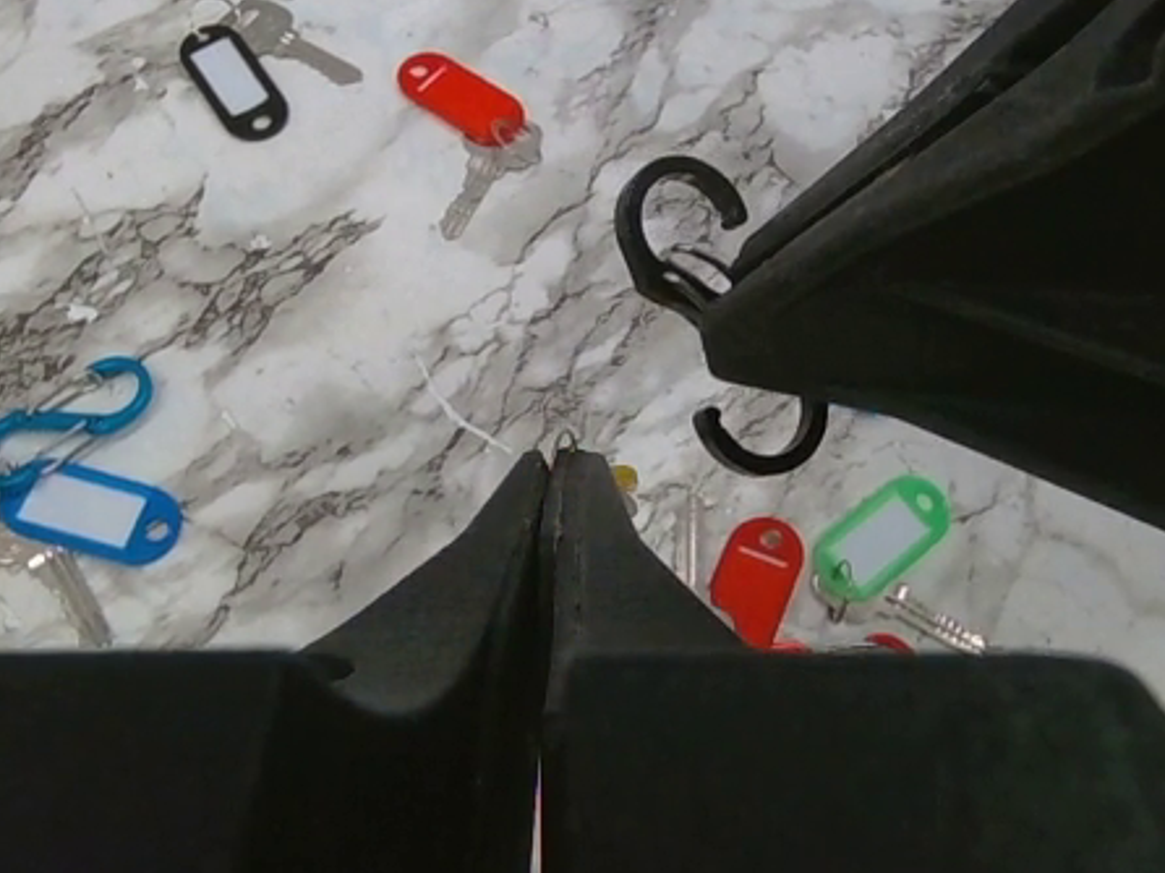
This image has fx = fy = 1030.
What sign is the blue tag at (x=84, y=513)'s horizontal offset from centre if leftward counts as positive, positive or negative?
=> positive
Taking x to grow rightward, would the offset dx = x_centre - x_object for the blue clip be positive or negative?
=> positive
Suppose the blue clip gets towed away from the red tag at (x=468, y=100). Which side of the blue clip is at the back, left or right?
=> right
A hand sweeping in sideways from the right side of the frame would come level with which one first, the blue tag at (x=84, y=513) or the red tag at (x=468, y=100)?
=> the red tag
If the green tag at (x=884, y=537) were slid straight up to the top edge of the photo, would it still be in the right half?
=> yes
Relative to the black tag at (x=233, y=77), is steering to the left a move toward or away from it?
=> toward
